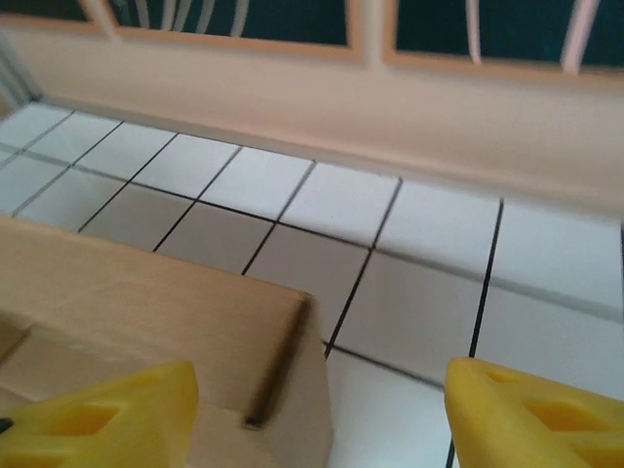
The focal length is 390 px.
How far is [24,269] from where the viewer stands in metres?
0.162

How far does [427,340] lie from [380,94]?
245 mm

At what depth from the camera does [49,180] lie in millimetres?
472

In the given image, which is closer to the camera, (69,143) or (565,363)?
(565,363)

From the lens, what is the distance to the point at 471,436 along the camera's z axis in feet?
0.257

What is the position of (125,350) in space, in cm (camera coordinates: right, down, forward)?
(-6.4, 3.9, 13.2)

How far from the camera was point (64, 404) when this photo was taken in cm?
6.9

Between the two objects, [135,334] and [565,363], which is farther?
[565,363]

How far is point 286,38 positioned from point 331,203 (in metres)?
0.173

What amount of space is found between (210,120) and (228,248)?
235mm

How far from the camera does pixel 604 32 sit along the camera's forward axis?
0.916 ft

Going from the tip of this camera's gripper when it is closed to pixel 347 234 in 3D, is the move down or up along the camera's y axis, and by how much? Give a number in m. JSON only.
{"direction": "up", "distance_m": 0.038}

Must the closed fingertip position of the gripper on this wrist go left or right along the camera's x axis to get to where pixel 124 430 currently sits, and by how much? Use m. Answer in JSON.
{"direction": "left", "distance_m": 0.032}

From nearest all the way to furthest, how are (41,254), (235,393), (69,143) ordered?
1. (235,393)
2. (41,254)
3. (69,143)

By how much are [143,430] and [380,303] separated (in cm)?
26.4

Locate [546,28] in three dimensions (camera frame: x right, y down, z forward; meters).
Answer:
(0.180, -0.160, 0.292)

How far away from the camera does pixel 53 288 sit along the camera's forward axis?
154mm

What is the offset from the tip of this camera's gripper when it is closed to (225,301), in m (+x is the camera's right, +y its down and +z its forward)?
(-0.034, -0.011, 0.051)

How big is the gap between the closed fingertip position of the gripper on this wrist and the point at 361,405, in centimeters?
19.6

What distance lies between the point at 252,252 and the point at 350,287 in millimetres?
101

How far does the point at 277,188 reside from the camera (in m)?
0.417

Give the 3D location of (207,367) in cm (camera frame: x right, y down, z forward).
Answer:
(-3.4, 4.2, 12.6)

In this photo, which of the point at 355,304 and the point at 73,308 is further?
the point at 355,304

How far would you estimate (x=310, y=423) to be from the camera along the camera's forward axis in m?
0.173

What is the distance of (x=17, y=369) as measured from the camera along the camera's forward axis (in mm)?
312

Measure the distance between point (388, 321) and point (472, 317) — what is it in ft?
0.213

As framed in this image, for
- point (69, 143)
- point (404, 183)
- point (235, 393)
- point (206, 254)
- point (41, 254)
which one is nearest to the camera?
point (235, 393)
